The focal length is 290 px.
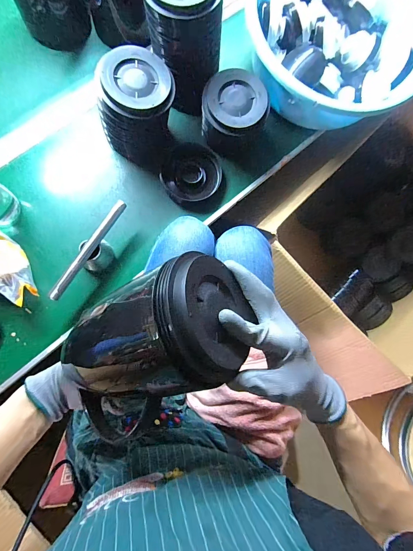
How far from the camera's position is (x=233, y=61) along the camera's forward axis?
0.636m

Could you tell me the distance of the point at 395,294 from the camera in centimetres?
92.1

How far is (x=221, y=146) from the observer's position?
0.600m

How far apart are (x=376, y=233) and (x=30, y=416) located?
968 mm

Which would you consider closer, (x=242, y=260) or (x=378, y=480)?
(x=378, y=480)

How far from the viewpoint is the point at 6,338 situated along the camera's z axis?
1.709 feet

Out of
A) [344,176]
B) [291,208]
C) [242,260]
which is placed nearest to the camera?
[242,260]

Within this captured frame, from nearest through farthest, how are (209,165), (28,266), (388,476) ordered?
(388,476)
(28,266)
(209,165)

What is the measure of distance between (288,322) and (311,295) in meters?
0.354

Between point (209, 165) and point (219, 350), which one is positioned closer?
point (219, 350)

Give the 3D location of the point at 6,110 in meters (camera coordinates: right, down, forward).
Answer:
(-0.409, -0.338, 0.600)

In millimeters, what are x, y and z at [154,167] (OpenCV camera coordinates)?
(-104, -218, 589)

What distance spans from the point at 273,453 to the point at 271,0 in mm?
832

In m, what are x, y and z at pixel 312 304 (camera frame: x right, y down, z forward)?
(0.234, 0.064, 0.644)

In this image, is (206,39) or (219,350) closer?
(219,350)

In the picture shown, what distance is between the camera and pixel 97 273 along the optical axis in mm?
563

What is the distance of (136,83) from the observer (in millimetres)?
472

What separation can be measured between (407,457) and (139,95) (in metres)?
1.162

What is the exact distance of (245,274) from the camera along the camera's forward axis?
0.310m

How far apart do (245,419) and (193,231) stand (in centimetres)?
30.6

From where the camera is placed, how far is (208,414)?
483 mm

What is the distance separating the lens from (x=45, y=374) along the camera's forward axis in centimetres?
34.9

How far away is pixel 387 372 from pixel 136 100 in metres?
0.733
